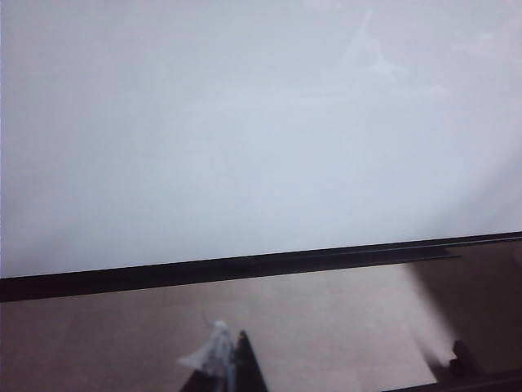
left or right to line up w/ the blank whiteboard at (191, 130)? Tell me briefly.

Left, no doubt.

How far must the end effector move forward until its tips are level with the blank whiteboard? A rough figure will do. Tell me briefly.

Roughly 12 inches ahead of the tips.

